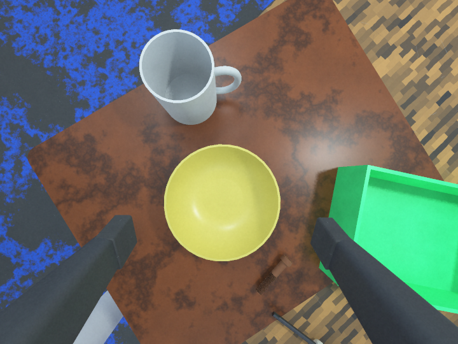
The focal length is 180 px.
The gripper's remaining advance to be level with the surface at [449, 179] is twenty centimetres.
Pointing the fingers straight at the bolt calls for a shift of eight centimetres right and twenty centimetres down.
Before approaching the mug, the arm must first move seven centimetres left and nine centimetres up.
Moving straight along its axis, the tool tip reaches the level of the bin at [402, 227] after seventeen centimetres.
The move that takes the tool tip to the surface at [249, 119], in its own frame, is four centimetres right, three centimetres up and twenty-four centimetres forward.
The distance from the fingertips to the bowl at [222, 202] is twenty-one centimetres.
